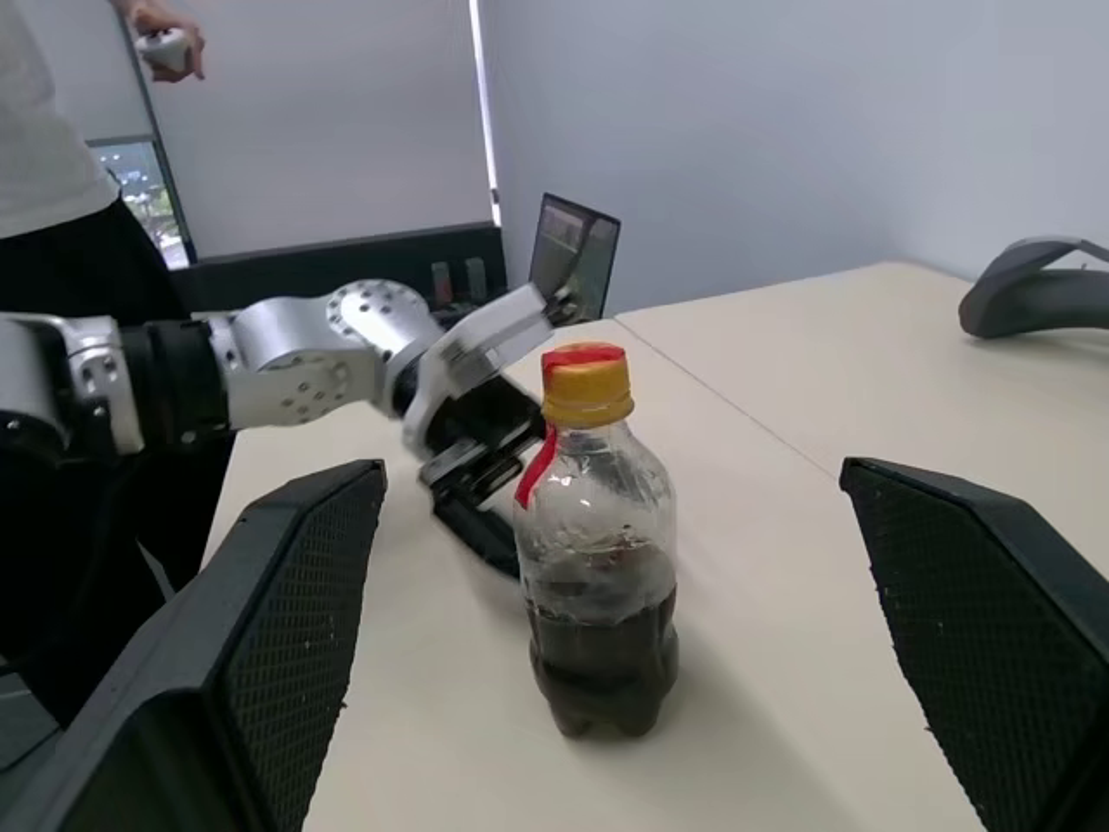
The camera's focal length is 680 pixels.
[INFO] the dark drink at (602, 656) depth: 10 inches
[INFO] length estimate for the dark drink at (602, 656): 6 inches
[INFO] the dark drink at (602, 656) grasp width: 2 inches
